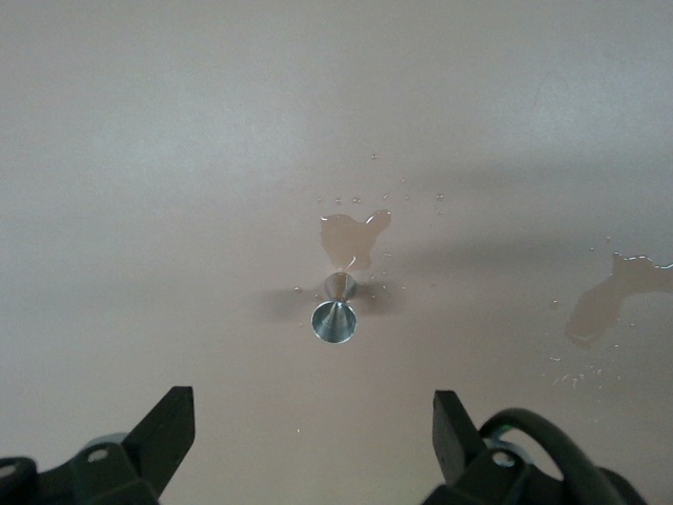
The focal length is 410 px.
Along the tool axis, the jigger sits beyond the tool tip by 0.273 metres.
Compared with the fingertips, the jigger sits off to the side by 0.005 metres right.
